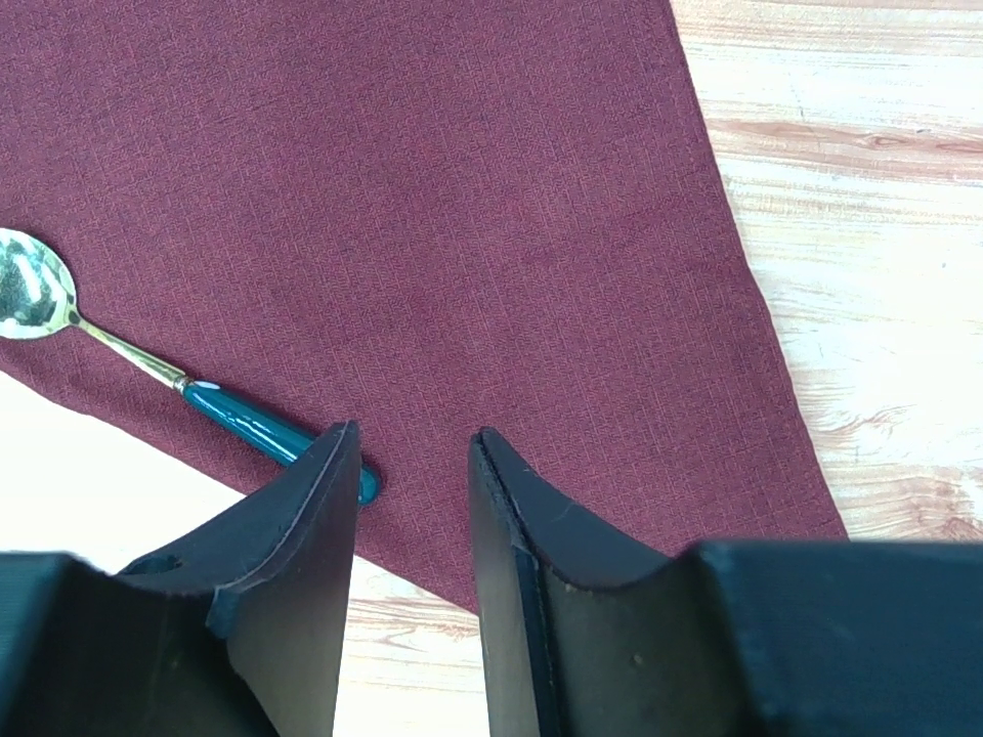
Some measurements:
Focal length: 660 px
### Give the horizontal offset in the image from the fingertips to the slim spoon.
Should be 15.6 cm left.

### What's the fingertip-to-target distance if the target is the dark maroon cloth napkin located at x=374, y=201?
roughly 12.7 cm

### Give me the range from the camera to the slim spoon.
Around 25.4 cm.

